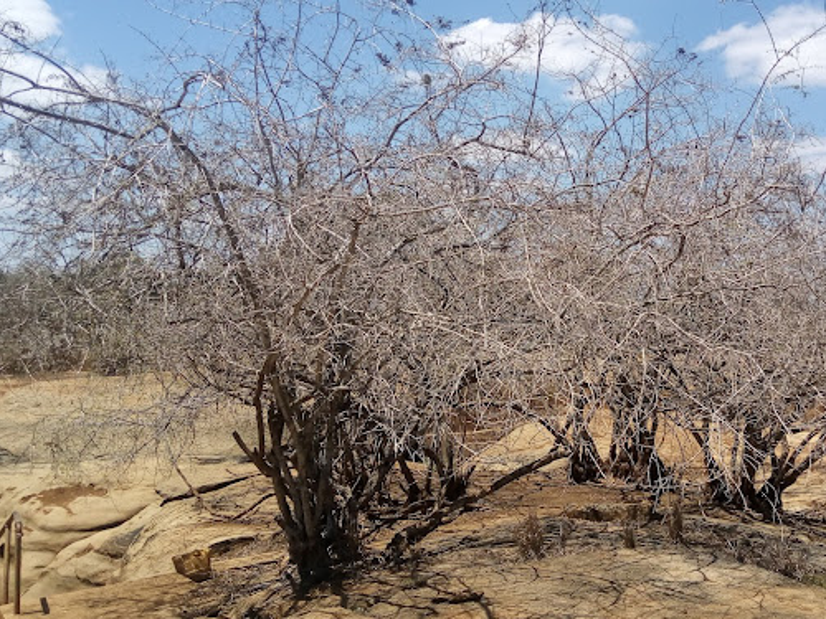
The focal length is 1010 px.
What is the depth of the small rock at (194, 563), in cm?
729.7
